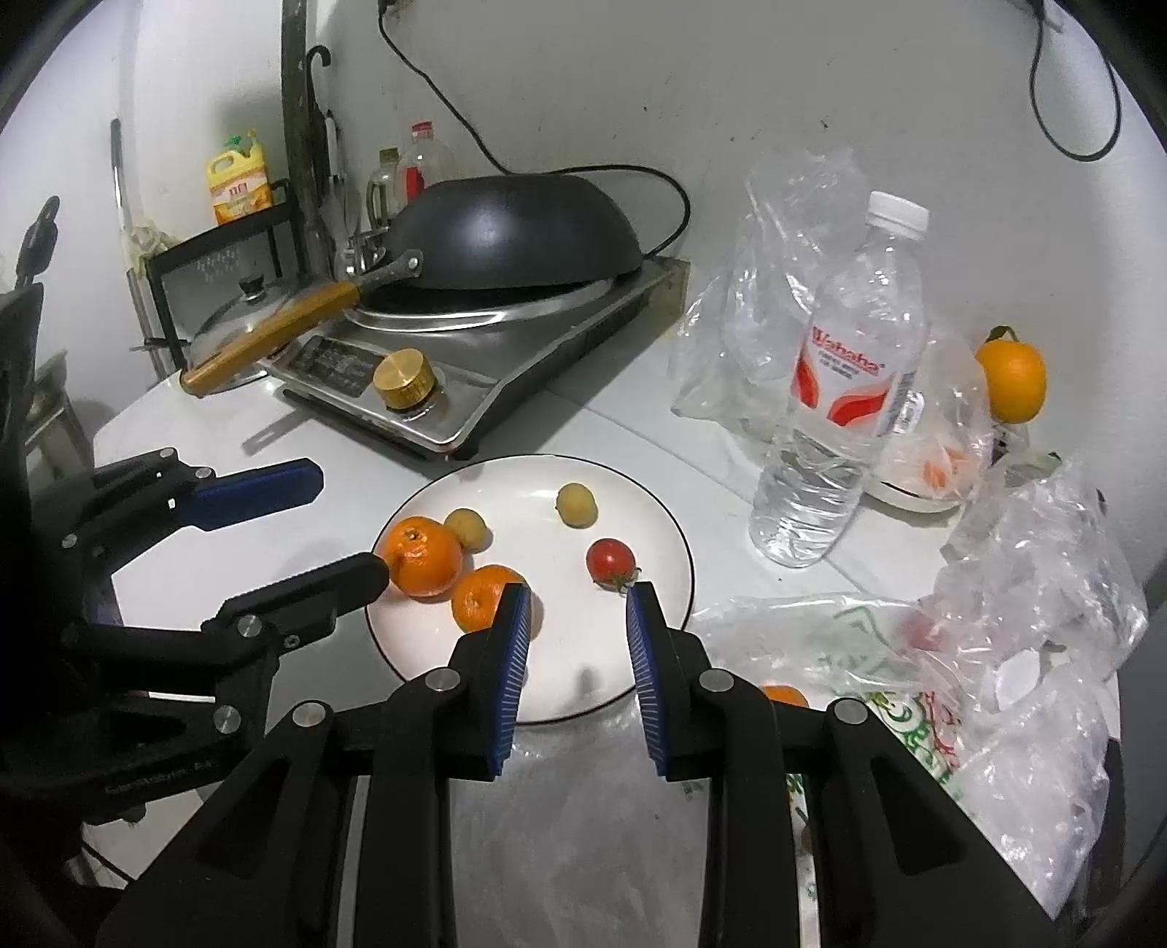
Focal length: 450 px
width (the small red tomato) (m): 0.025
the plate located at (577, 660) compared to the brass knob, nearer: plate
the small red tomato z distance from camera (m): 0.238
